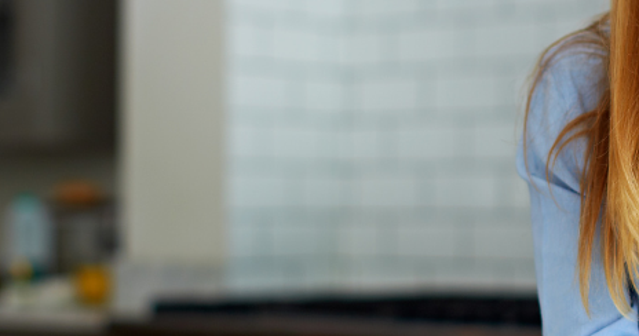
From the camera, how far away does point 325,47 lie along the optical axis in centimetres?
352

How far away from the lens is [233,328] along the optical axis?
2.91 meters

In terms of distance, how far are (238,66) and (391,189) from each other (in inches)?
22.5

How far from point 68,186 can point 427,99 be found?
143cm

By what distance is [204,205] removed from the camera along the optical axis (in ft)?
11.0

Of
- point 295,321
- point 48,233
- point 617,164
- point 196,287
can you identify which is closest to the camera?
point 617,164

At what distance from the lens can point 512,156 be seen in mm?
3195

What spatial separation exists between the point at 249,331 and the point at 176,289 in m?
0.57

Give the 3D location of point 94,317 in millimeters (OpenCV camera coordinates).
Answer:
(-600, 400, 3273)

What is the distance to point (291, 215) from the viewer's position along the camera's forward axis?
343 centimetres

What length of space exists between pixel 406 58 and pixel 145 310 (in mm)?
1021

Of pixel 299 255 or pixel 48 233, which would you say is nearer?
pixel 299 255

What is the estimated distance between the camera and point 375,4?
11.5 ft

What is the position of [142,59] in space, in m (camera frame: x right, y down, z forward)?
(-0.51, -0.32, 3.49)

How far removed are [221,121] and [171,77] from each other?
22 cm

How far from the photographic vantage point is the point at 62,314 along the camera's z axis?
3346mm

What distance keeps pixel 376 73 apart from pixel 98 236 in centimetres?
130

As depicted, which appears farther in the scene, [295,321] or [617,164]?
[295,321]

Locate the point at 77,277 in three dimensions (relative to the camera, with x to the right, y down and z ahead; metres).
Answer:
(-0.76, 0.34, 3.85)

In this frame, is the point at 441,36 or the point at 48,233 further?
the point at 48,233

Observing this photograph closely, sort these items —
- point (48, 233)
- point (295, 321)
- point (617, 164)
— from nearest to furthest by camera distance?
1. point (617, 164)
2. point (295, 321)
3. point (48, 233)

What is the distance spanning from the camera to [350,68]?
3.55m

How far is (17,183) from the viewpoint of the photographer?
15.0ft
